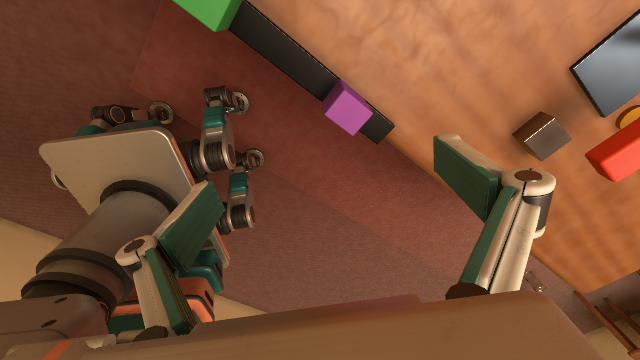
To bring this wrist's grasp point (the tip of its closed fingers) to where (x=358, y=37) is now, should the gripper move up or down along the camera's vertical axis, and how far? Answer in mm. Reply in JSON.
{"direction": "up", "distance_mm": 183}

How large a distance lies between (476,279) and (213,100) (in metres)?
0.84

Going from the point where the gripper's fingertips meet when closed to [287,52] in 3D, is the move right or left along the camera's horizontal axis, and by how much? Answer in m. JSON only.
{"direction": "left", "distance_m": 0.043}

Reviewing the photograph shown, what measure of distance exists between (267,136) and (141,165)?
609 mm

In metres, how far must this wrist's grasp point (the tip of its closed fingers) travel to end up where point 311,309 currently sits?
0.12

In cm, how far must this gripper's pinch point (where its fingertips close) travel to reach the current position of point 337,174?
113.1

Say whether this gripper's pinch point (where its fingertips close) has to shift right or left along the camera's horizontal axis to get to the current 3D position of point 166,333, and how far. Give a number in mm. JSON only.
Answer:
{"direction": "left", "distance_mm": 37}

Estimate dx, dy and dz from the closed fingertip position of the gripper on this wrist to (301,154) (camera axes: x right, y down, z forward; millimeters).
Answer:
(-89, -117, 1057)

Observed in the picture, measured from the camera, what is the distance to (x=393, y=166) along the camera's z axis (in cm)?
128.7

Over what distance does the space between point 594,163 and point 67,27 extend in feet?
4.84

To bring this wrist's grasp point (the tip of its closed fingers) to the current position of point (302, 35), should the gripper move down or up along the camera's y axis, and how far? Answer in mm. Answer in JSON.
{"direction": "up", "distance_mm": 184}

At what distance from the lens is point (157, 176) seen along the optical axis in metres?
0.63

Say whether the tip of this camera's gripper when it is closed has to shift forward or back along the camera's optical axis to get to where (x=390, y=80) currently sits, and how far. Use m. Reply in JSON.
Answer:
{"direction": "forward", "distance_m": 0.200}

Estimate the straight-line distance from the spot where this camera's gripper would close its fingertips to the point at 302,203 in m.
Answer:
1.25

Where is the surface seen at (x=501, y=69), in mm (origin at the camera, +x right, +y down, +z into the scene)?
(259, -157, 370)

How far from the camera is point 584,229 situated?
22.08 inches

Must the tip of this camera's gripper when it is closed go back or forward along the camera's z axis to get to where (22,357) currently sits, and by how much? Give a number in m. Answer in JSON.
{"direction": "forward", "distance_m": 0.022}

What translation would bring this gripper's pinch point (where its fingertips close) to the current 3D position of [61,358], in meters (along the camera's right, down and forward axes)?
(-0.189, 0.133, 0.017)

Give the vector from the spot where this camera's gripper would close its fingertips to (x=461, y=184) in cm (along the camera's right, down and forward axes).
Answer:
(7.1, 0.6, -4.0)

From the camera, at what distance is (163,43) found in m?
0.95
